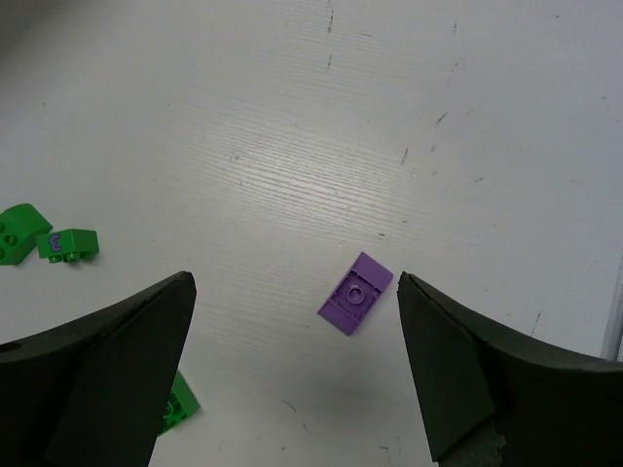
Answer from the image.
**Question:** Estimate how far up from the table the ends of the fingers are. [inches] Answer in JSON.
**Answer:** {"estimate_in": 6.7}

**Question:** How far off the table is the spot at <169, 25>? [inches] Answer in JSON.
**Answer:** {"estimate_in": 0.0}

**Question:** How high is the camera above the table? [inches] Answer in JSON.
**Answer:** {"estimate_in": 12.6}

